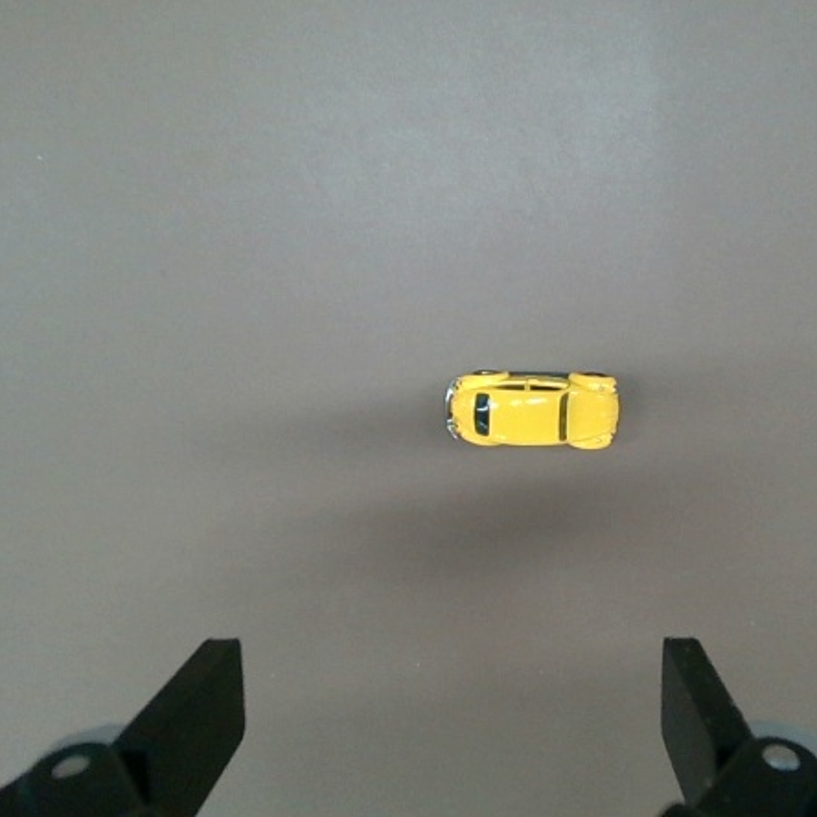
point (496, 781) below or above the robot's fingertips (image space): below
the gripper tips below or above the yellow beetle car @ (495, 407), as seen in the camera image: below
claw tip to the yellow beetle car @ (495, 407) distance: 27 cm
